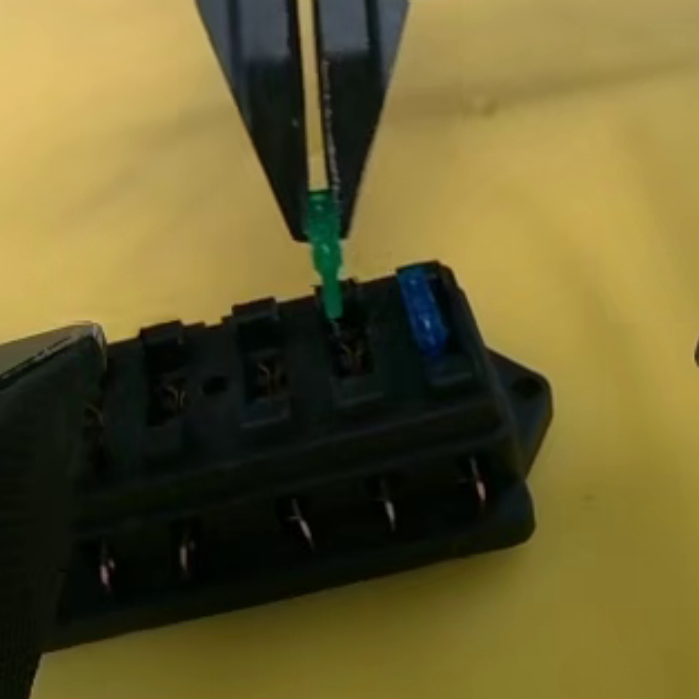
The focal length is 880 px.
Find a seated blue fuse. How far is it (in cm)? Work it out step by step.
Position in the image: (421, 308)
Edge pixels: (412, 268), (436, 357)
Size in the image = √((436 − 412)² + (357 − 268)²) = 92 px
Actual size ≈ 1.6 cm
Distance from the camera = focal length × actual size ÷ size in the image = 880 × 1.6 ÷ 92 = 15.3 cm
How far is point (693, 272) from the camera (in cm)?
18.3
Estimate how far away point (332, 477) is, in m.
0.137
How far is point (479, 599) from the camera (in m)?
0.141
